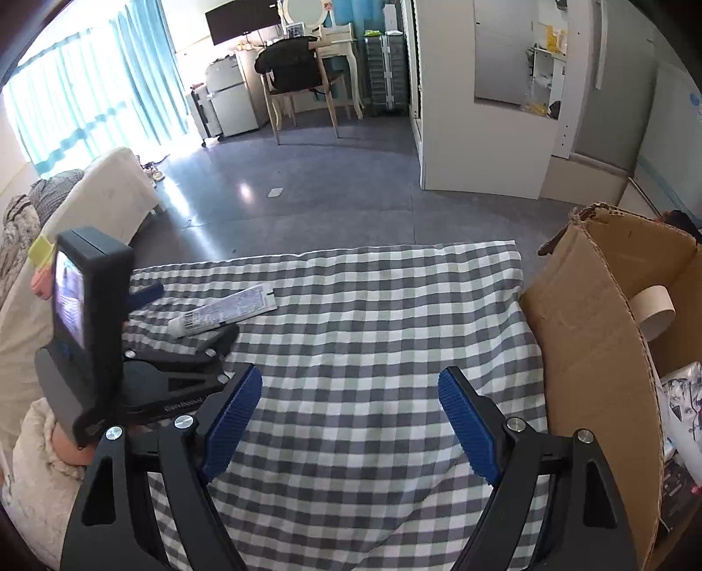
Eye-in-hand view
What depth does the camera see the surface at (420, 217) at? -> Approx. 41.4 in.
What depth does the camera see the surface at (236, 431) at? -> Approx. 3.2 in.
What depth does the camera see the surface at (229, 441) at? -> Approx. 3.0 in.
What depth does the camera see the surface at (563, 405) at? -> Approx. 5.0 in.
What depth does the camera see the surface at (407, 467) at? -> Approx. 5.9 in.
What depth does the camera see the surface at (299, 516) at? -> Approx. 5.4 in.
